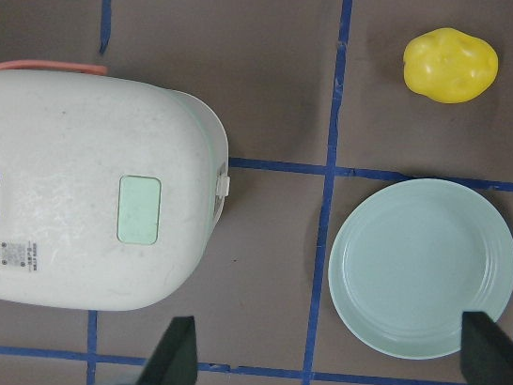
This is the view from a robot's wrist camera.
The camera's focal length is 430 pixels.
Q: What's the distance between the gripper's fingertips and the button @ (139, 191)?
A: around 168 mm
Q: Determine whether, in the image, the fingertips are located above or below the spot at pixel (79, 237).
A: below
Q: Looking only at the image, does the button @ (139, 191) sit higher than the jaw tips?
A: yes
